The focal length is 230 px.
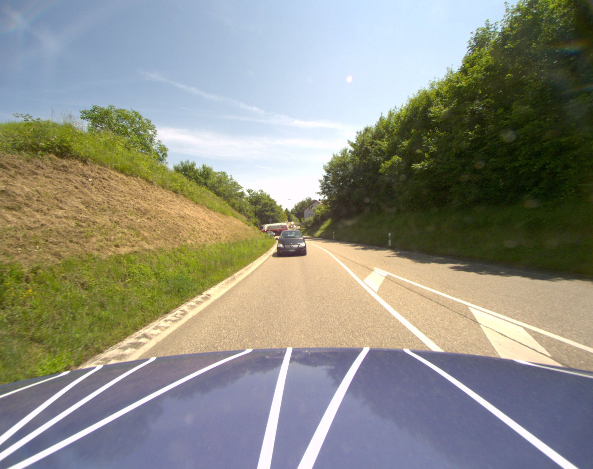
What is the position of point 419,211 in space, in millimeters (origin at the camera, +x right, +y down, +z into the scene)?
(10034, -1905, 18883)

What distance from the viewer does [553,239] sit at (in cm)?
857

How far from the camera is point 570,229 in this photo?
8302 millimetres

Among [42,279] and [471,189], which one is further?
[471,189]

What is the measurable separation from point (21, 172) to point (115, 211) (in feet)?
6.27

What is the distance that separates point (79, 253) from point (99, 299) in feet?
4.60

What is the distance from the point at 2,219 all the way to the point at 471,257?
14.6 meters

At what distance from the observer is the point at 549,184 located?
388 inches

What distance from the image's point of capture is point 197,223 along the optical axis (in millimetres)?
11729

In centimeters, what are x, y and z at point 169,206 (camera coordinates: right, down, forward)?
(-596, -131, 1044)

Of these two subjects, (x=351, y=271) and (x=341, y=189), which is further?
(x=341, y=189)

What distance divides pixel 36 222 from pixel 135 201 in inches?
159

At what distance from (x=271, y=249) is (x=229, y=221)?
257 inches

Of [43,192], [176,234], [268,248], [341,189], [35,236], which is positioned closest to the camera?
[35,236]

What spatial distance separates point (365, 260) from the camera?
11.4 meters

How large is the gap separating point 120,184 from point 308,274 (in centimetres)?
762

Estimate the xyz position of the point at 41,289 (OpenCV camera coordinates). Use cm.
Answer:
(-363, 78, 312)

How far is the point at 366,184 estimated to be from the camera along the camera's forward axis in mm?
30584

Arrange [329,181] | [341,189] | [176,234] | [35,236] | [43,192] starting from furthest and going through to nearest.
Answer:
[329,181] → [341,189] → [176,234] → [43,192] → [35,236]

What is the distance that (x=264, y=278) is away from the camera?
8.00 meters

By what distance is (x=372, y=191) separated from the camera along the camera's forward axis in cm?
2847

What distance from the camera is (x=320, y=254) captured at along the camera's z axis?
14.4 meters

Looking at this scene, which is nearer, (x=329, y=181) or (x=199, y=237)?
(x=199, y=237)
